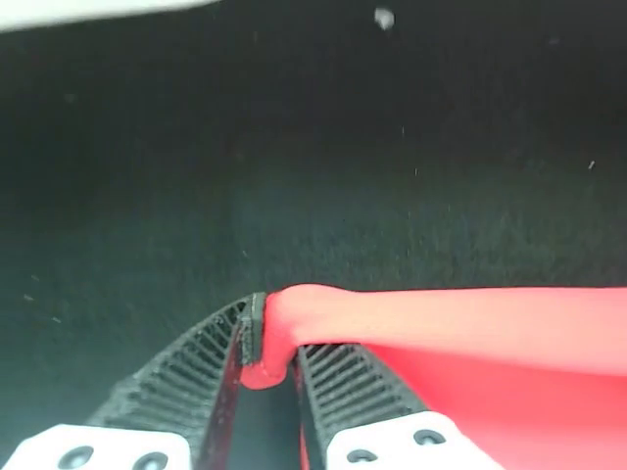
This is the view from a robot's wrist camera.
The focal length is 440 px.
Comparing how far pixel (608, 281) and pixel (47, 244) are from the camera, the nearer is pixel (608, 281).
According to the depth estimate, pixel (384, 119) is one hundred eighty-two millimetres from the camera.
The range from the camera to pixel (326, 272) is one hundred sixty-nine millimetres.
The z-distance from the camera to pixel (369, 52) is one hundred ninety millimetres.
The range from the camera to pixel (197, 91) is one hundred ninety-eight millimetres.
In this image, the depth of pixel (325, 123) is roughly one hundred eighty-five millimetres.
